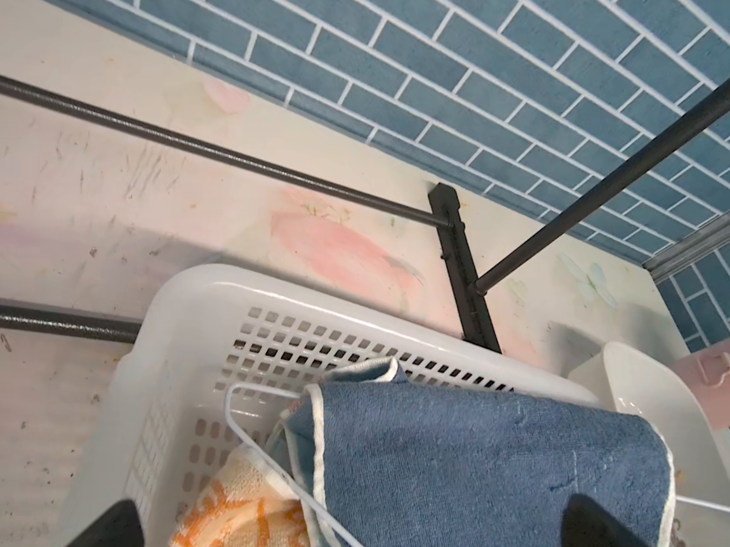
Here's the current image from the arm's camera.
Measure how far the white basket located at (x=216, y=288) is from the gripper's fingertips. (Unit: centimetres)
15.4 centimetres.
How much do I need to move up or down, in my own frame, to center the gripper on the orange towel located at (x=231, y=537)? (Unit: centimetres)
Down: 12.2 centimetres.
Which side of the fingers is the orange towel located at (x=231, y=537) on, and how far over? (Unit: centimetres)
Left: 6.0 centimetres.
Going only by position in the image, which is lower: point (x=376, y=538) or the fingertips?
Point (x=376, y=538).
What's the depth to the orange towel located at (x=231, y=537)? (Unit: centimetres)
21.2 centimetres.
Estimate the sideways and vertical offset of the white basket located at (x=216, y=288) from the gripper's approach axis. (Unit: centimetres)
Left: 7.2 centimetres, down: 2.7 centimetres.
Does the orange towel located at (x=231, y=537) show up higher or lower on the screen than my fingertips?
Lower.
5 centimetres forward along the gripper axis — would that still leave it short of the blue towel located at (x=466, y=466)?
Yes.
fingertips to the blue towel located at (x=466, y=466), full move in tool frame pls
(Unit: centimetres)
Right: 6.9 centimetres, down: 13.2 centimetres, forward: 11.5 centimetres.
